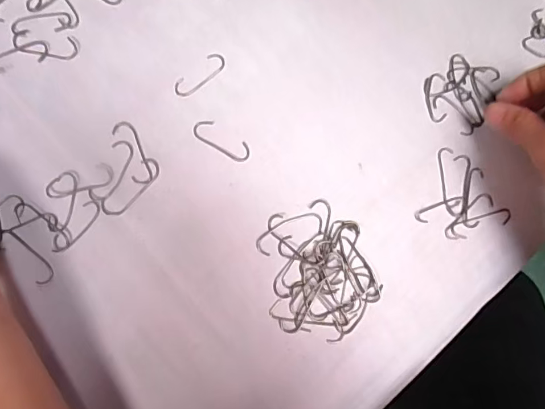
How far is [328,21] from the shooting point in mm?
330

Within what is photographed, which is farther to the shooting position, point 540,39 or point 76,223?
point 540,39

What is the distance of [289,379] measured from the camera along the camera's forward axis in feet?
0.966

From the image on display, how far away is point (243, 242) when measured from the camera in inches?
12.04

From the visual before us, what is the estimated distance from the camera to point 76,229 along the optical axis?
30.1 centimetres

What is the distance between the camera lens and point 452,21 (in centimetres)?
33.5

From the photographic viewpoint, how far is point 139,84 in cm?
31.6

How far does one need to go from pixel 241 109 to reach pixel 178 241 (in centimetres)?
10.4

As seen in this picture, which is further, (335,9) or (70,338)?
(335,9)

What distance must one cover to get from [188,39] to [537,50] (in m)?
0.256

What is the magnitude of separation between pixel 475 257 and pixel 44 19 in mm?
350

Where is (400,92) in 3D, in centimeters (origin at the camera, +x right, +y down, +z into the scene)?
(9.3, -8.1, 32.7)

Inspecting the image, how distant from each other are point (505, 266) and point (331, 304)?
126 mm

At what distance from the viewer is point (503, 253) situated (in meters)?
0.314

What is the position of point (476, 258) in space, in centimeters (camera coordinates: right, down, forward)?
(14.3, 3.8, 31.2)

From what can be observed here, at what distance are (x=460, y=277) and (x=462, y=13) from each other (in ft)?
0.638

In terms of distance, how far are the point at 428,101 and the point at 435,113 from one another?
0.010 meters

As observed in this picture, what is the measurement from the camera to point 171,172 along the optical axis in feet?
1.018

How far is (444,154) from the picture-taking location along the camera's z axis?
1.060 ft

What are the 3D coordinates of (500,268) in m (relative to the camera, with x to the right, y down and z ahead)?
(0.160, 0.045, 0.313)
